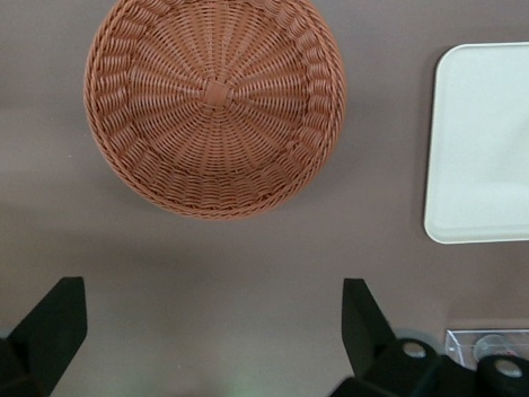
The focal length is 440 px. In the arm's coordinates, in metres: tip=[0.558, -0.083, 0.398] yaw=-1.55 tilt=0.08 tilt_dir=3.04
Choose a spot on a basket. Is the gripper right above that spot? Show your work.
Basket: pixel (214, 89)
Spot straight below the gripper: (241, 110)
Error right in the image ≈ -0.031 m
Error up in the image ≈ 0.026 m
Image right, in the arm's axes = (cos(yaw), sin(yaw)) = (cos(-1.55), sin(-1.55)) = (0.021, -1.000)
Image up, in the arm's axes = (-sin(yaw), cos(yaw)) = (1.000, 0.021)
Move = error right · image right + error up · image up = -0.031 · (0.021, -1.000) + 0.026 · (1.000, 0.021) = (0.025, 0.032) m
Goal = tip + move = (0.558, -0.083) + (0.025, 0.032) = (0.583, -0.051) m
Length of the move = √(0.025² + 0.032²) = 0.041 m
Lined up (within 0.02 m)? 0.041 ≥ 0.02, so no
